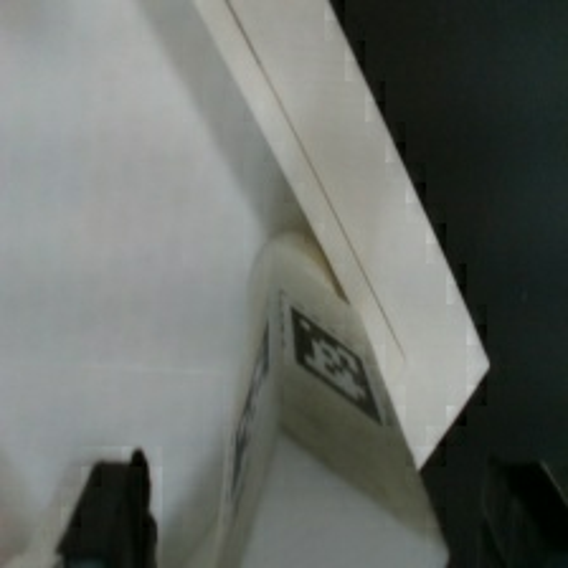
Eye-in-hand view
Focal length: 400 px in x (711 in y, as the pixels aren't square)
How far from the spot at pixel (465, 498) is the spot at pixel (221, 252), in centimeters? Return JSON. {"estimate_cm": 12.1}
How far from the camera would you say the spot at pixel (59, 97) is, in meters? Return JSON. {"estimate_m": 0.138}
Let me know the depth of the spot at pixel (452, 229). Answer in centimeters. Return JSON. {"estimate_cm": 15.5}
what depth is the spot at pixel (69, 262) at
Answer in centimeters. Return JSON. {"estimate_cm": 14.7}
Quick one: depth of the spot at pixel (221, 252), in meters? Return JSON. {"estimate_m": 0.150}
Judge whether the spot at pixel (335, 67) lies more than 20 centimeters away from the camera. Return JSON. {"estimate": false}
